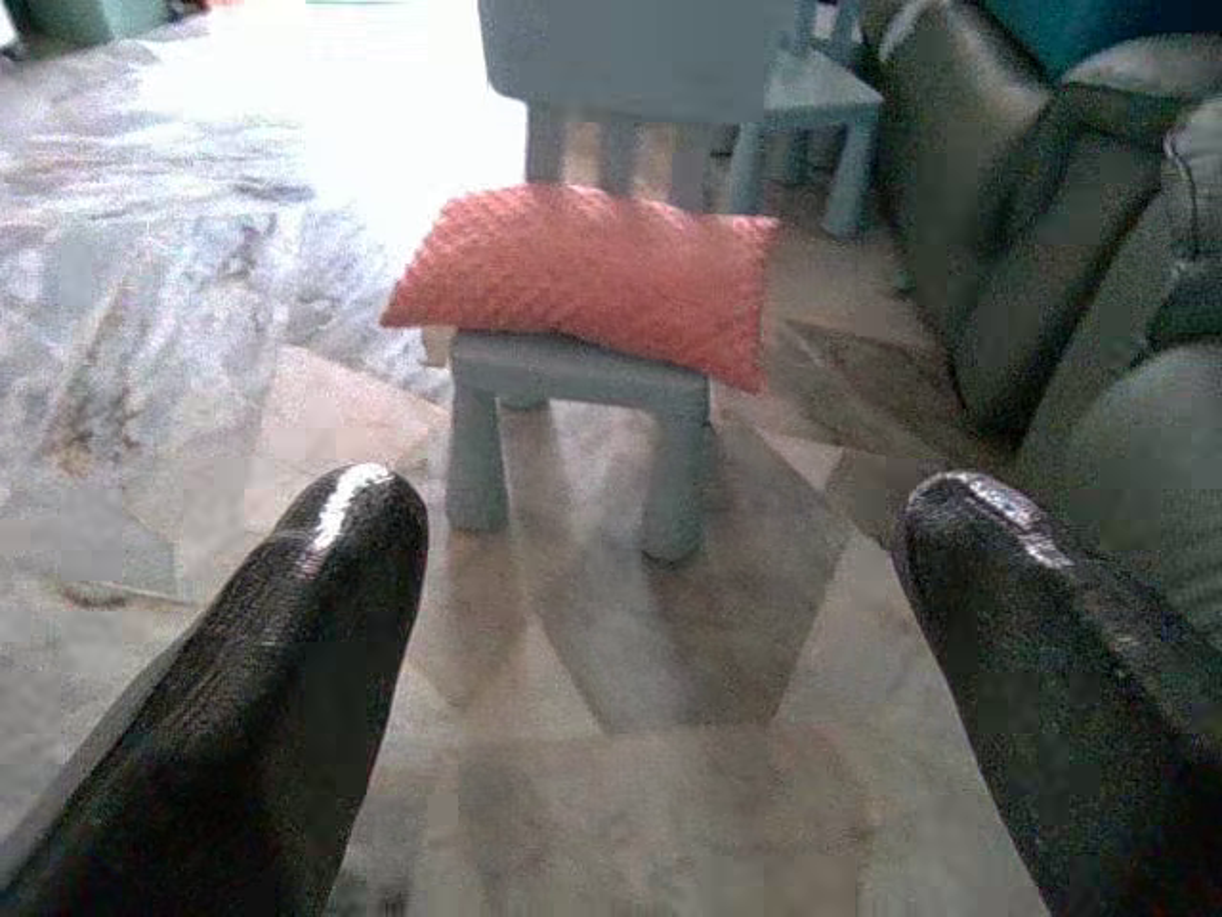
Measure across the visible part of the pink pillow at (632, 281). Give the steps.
Physical size ~ 40.1 cm
Opposite edges: (422, 244), (762, 305)
Size in the image = sqrt((762 - 422)**2 + (305 - 244)**2) = 345 px
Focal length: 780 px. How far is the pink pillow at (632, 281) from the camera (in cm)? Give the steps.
Depth = focal length * physical size / size in the image = 780 * 40.1 / 345 = 90.7 cm
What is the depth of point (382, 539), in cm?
8.2
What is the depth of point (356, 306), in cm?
141.7
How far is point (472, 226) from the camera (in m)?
0.92
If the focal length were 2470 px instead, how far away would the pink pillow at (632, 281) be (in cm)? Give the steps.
Depth = focal length * physical size / size in the image = 2470 * 40.1 / 345 = 287.1 cm
